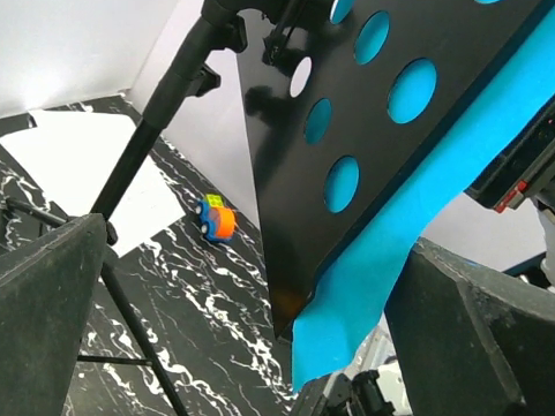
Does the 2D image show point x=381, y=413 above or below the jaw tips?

below

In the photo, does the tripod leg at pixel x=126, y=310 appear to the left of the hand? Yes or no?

yes

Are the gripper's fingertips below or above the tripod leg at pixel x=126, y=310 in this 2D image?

above

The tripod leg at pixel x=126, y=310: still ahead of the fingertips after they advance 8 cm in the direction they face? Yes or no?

yes

